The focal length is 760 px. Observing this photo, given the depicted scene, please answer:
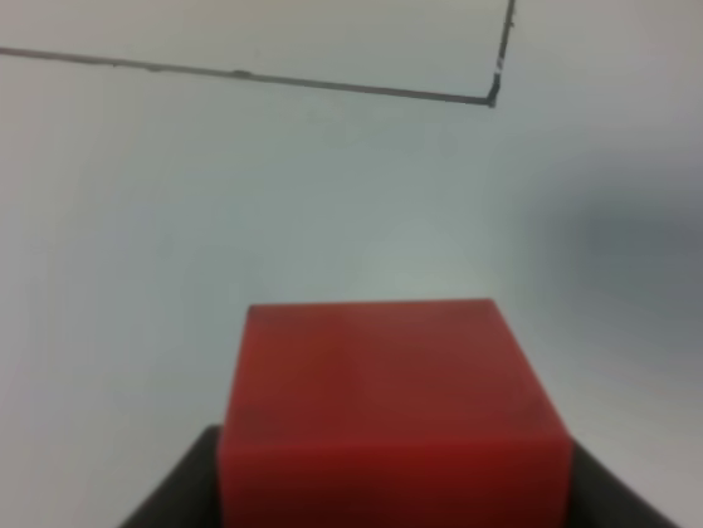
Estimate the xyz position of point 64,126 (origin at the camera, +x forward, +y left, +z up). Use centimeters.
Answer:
(31.9, 11.8, 5.7)

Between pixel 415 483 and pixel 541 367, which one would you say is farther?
pixel 541 367

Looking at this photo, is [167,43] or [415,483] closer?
[415,483]

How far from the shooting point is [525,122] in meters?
0.262

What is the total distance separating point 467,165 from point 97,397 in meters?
0.180

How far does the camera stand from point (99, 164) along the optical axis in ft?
1.032

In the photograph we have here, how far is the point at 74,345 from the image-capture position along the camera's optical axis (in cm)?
32.3

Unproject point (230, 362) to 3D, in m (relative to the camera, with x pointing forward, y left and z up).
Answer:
(0.300, 0.047, -0.039)

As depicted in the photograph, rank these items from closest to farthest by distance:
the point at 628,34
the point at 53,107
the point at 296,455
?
the point at 296,455 < the point at 628,34 < the point at 53,107

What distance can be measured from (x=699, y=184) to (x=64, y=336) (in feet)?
0.823

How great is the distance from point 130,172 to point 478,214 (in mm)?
142

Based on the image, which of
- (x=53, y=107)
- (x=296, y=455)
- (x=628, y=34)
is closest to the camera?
(x=296, y=455)

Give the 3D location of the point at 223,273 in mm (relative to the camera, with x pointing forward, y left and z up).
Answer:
(299, 50, -4)

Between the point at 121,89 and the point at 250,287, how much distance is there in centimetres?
9.7

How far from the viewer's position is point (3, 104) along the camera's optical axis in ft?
1.073

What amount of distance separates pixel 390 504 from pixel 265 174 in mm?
204

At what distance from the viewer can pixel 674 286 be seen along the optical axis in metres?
0.250

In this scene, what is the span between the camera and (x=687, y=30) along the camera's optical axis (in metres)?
0.246

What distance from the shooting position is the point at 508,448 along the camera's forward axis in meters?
0.103

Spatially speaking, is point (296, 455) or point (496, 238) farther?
point (496, 238)

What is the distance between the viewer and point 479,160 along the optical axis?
26.7 cm

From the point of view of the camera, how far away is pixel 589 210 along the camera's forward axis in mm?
257

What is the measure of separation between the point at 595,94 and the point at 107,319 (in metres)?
0.207
